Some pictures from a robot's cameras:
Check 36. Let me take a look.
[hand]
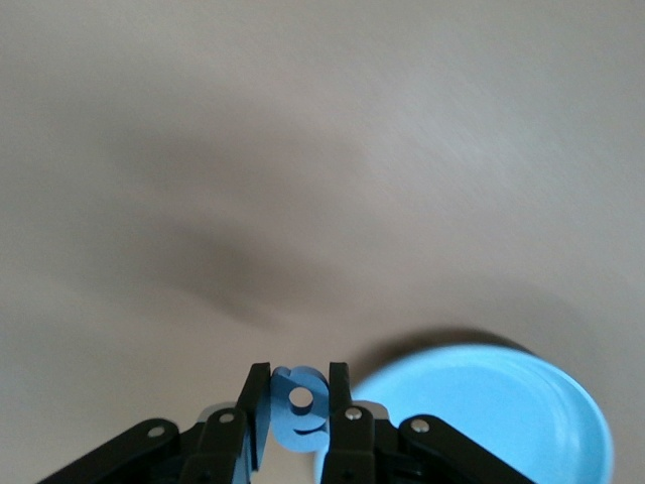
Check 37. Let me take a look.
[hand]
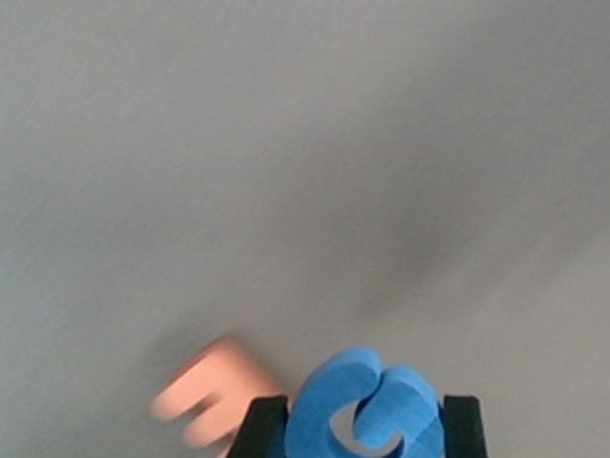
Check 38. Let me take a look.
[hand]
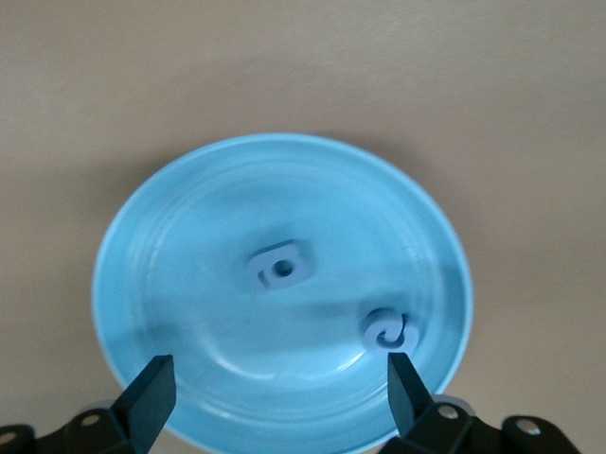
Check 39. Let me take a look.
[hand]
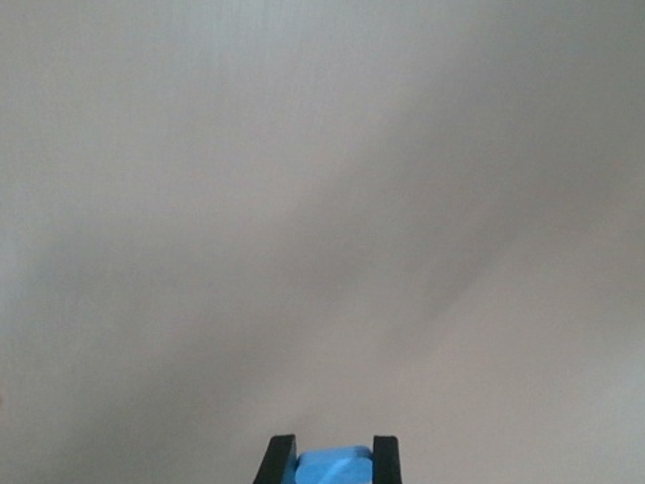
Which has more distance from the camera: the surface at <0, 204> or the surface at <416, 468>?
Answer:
Between the surface at <416, 468> and the surface at <0, 204>, the more distant from the lens is the surface at <416, 468>.
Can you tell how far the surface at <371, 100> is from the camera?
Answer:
The surface at <371, 100> sits 21.7 cm from the camera.
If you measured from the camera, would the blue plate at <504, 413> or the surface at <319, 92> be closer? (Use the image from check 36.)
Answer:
Between the blue plate at <504, 413> and the surface at <319, 92>, the one more in the foreground is the surface at <319, 92>.
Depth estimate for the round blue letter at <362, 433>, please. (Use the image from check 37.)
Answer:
Looking through the camera, the round blue letter at <362, 433> is about 14.8 cm away.
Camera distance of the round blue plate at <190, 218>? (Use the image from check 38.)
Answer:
The estimated depth of the round blue plate at <190, 218> from the camera is 19.6 cm.
